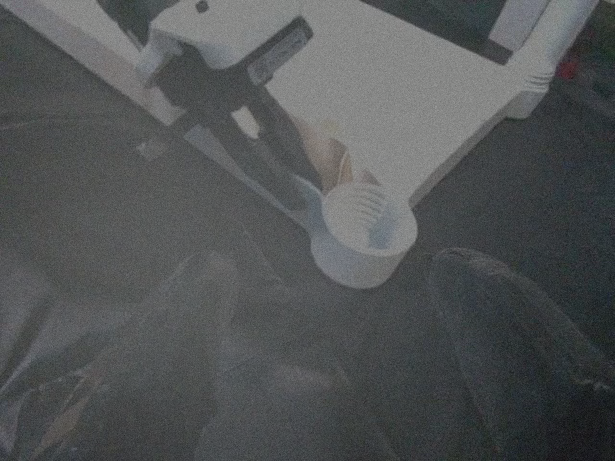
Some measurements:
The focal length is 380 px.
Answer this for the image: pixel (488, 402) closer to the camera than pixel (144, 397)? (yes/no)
no

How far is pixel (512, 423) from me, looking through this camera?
I'd estimate 6.9 cm.

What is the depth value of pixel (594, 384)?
Approximately 5.5 cm.

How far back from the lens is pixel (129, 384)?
Looks like 5.2 cm.

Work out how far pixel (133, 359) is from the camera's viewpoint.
Looks like 5.6 cm.

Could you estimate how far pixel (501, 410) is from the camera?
Around 7.2 cm.

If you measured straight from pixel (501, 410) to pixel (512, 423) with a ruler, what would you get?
They're about 0.3 cm apart.

